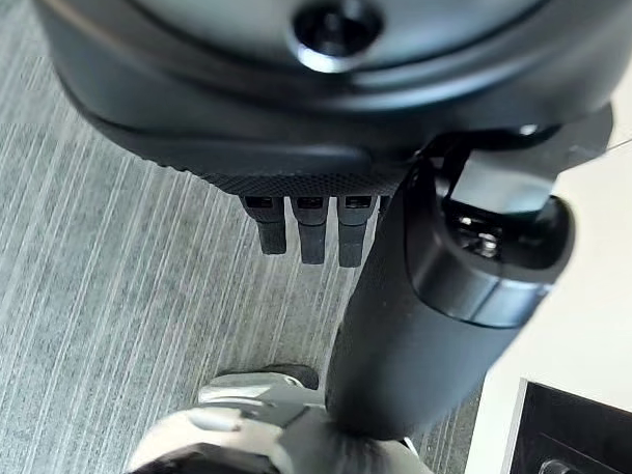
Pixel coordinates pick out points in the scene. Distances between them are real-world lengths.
point (188,205) ↔ point (373,309) distance = 56.1 centimeters.
point (353,466) depth estimate = 8.6 centimeters.
point (543,392) range from camera = 45.8 centimeters.
point (615,145) distance to camera = 47.0 centimeters.
Euclidean point (126,215)–point (543,392) = 73.8 centimeters.
viewer distance to point (373,309) = 6.8 centimeters.
estimated depth of point (27,179) = 55.6 centimeters.
point (188,205) camera distance = 57.3 centimeters.
